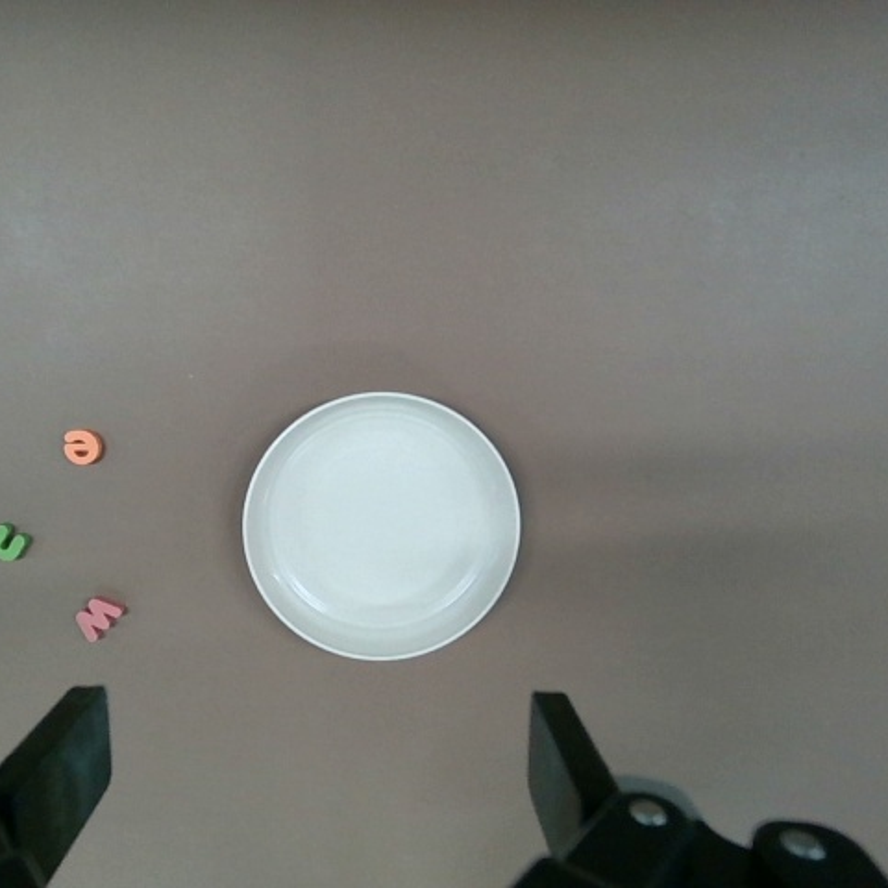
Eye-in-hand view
how far ahead of the gripper tips is the plate located at 382,507 along its axis
Measure in centimetres. Tell me briefly. Answer: Around 36.4 cm forward.
how far left-right is the plate located at 382,507 relative to the hand
Measure in centimetres. Tell me briefly. Answer: Should be 2.1 cm right.
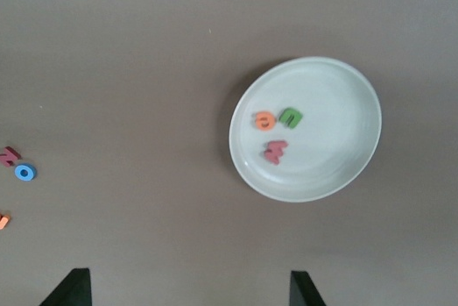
how far ahead of the gripper tips is the plate located at 329,131 along its axis
Measure in centimetres. Tell me briefly. Answer: Around 30.0 cm forward.
how far left-right is the plate located at 329,131 relative to the hand
Measure in centimetres. Tell me briefly. Answer: Should be 16.7 cm right.
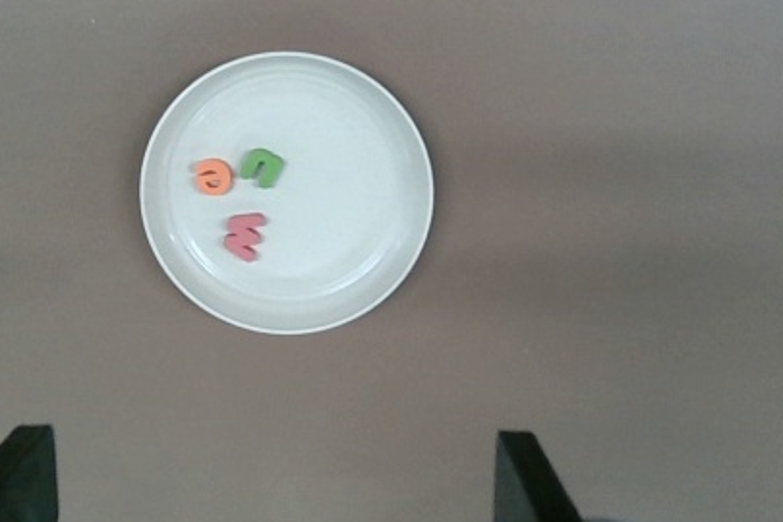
how far ahead of the gripper tips is the plate located at 333,240 along its axis
Measure in centimetres. Tell me briefly. Answer: Around 37.0 cm forward.
how far left-right is the plate located at 333,240 relative to the hand
Measure in centimetres. Tell me briefly. Answer: Should be 1.6 cm right.
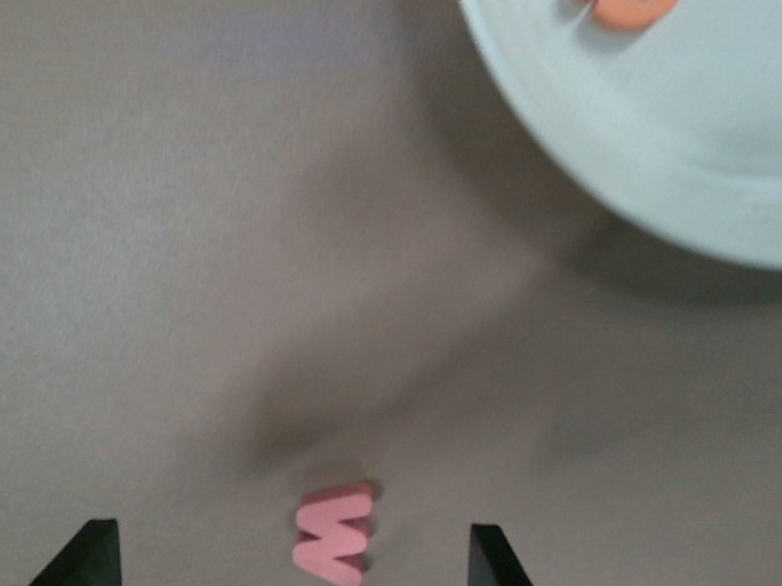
how far ahead of the gripper tips is the plate located at 689,122 along its axis
Measure in centimetres. Tell me briefly. Answer: Around 0.7 cm forward.
how far left-right is the plate located at 689,122 relative to the hand
Measure in centimetres. Tell me briefly. Answer: Should be 10.5 cm right.
